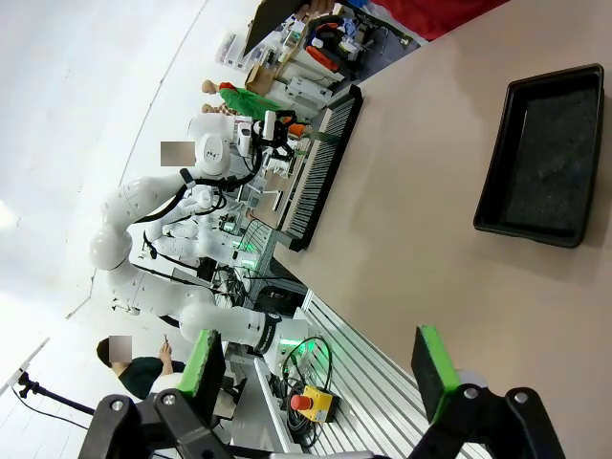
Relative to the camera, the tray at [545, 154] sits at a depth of 0.29 m.
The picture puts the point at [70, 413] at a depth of 2.33 m.
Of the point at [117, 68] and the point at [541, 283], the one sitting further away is the point at [117, 68].
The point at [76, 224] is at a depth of 4.75 m.
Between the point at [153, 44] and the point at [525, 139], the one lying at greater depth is the point at [153, 44].
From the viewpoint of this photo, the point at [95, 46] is 4.17 m away.
